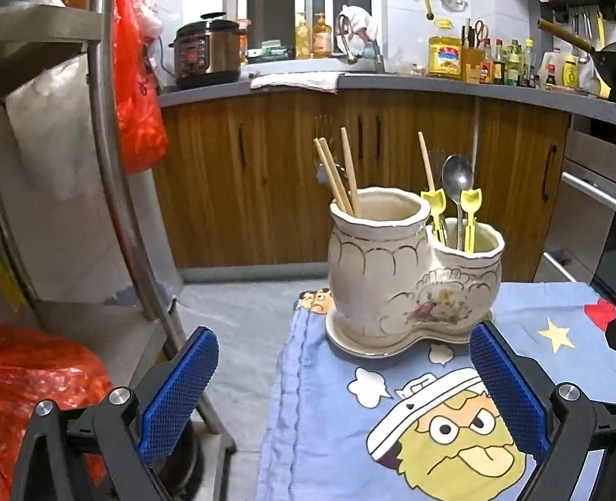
Looking at this photo, would you say the blue cartoon cloth located at (396, 481) is nearer to the camera than the spot at (547, 106)?
yep
Ranking the utensil holder located at (412, 281) and the spot at (290, 36) by distance from the camera, which comes out farther?
Out of the utensil holder located at (412, 281) and the spot at (290, 36), the one further from the camera is the spot at (290, 36).
Depth check: is the spot at (360, 117) in front of the spot at (196, 205) from the camera's point of view?
yep
How much distance separates the camera from the spot at (536, 41) (mm)?
Along the camera's viewing axis, the spot at (536, 41) is 951 mm out.
Which object, the spot at (231, 279) or the spot at (394, 348), has more distance to the camera?
Between the spot at (394, 348) and the spot at (231, 279), the one that lies farther from the camera is the spot at (231, 279).
Give the 3D distance separating the blue cartoon cloth located at (396, 481) and the utensil holder located at (412, 281). [mm]
The real-world distance between the blue cartoon cloth located at (396, 481) and the utensil holder located at (412, 281) is approximately 166 mm.
